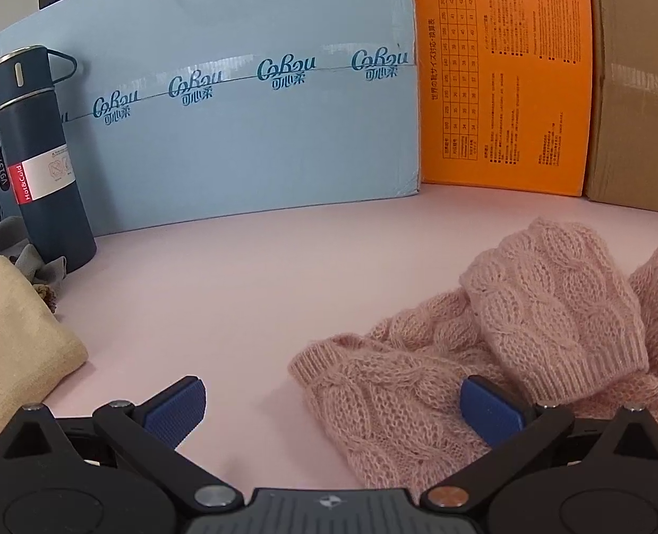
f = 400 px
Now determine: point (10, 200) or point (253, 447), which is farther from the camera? Point (10, 200)
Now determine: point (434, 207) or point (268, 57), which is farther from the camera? Point (434, 207)
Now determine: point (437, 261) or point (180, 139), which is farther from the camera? Point (180, 139)
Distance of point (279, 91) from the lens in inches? 13.6in
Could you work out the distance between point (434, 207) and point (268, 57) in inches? 8.4in
